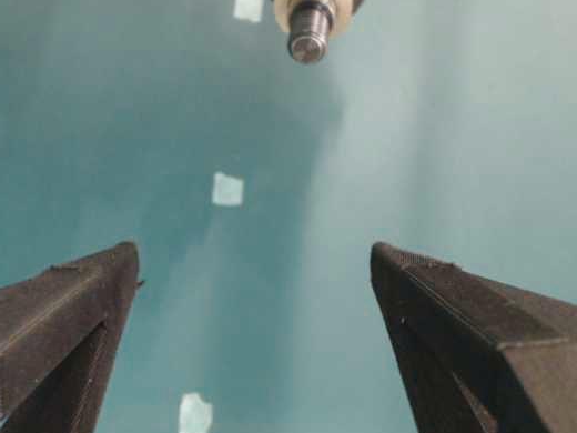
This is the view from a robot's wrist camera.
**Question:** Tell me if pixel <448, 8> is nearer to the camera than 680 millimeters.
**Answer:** Yes

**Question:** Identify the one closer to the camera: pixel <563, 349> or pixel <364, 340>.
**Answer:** Pixel <563, 349>

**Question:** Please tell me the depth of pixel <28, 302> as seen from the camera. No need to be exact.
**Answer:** 116 millimeters

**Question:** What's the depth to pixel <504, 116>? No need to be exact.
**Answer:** 312 millimeters

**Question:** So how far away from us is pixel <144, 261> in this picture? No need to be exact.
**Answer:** 283 millimeters

